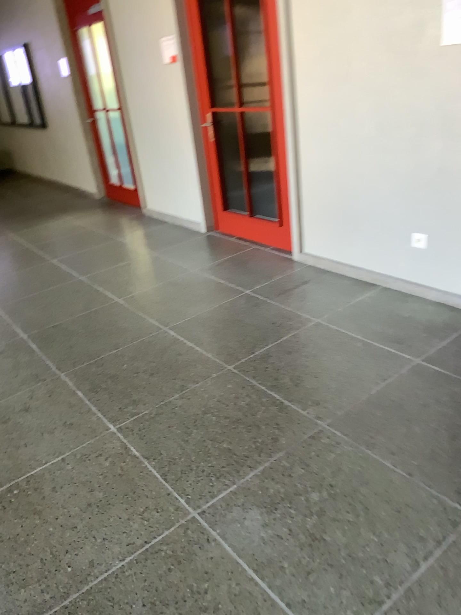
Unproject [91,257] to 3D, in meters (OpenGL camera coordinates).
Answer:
(-1.26, 0.40, -4.61)

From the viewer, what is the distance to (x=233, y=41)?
13.5ft

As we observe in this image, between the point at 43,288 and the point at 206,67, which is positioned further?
the point at 206,67

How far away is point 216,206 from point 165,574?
140 inches

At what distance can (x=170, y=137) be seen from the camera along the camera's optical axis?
4.89m

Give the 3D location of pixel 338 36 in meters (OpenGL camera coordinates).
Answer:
(0.65, 1.58, -3.04)

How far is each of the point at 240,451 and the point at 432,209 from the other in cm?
181

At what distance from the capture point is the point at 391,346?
8.83ft

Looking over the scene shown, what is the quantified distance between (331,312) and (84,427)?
1.58m

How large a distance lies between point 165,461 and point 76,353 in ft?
3.87

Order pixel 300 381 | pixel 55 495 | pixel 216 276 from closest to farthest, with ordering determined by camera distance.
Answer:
pixel 55 495 → pixel 300 381 → pixel 216 276

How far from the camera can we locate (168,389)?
2588 millimetres

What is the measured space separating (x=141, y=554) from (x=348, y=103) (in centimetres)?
273

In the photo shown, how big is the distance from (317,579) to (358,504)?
33 centimetres

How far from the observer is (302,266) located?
3.83 metres

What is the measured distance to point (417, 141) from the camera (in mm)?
2852

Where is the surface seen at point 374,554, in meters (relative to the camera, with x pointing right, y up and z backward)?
(0.46, -0.81, -1.62)

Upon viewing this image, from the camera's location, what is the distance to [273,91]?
3.55 metres

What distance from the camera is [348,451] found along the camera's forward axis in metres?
2.04

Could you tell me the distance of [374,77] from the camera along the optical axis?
2.94 metres

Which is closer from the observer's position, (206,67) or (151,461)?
(151,461)

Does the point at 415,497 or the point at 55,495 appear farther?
the point at 55,495

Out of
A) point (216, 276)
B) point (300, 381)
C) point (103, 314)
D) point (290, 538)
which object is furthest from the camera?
point (216, 276)
